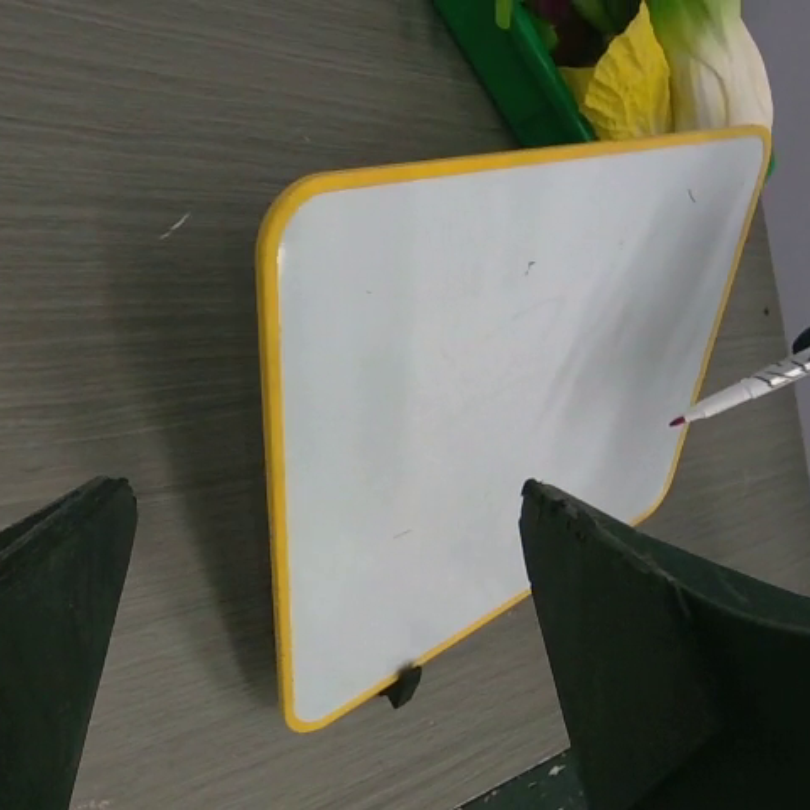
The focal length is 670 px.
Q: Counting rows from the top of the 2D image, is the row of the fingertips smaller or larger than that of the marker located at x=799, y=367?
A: larger
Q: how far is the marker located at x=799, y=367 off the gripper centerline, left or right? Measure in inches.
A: 8.2 right
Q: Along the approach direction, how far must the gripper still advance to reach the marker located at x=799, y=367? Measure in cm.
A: 11.7
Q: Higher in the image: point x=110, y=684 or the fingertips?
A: the fingertips
